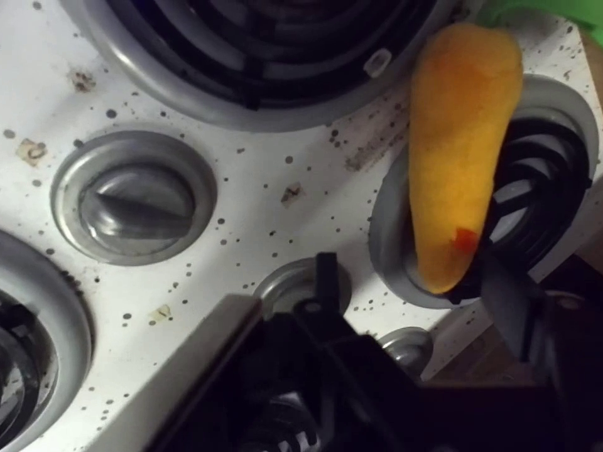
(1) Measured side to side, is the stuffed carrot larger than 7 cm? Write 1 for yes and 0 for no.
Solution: 0
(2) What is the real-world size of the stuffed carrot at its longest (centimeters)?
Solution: Roughly 9.7 cm.
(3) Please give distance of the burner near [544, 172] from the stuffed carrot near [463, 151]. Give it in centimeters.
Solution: My estimate is 9.0 cm.
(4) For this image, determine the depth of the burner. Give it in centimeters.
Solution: It's 23.2 cm away.
